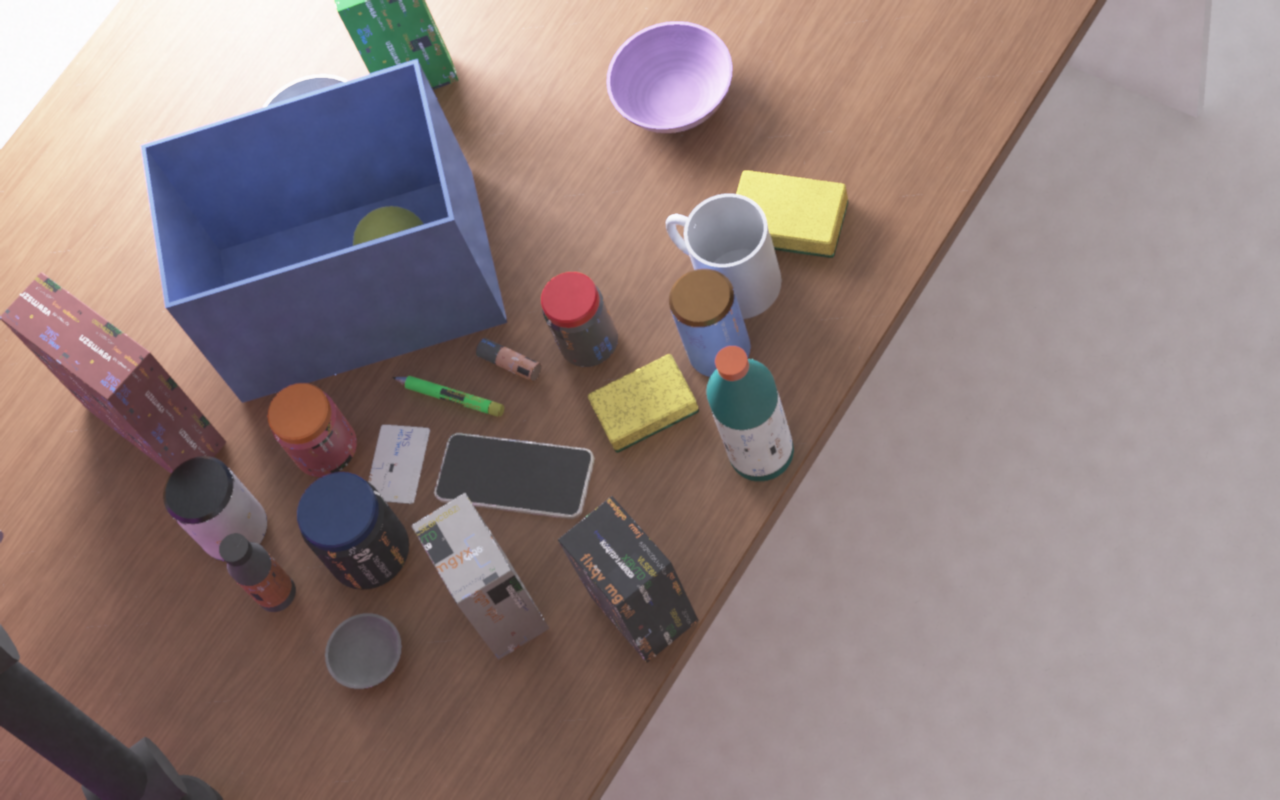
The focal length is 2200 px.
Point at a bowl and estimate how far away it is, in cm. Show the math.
Position in the image: (363, 651)
Endpoints: (326, 651), (400, 651)
Size in pixels = 400 - 326 = 74 px
True size ≈ 7.5 cm
Depth = focal length * true size / size in pixels = 2200 * 7.5 / 74 = 223.0 cm
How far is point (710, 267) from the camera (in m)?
2.20
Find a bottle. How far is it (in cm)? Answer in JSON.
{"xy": [257, 573], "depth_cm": 216.8}
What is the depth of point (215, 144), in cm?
228.2
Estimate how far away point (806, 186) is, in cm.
231.1
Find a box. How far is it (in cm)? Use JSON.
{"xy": [629, 578], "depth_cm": 202.0}
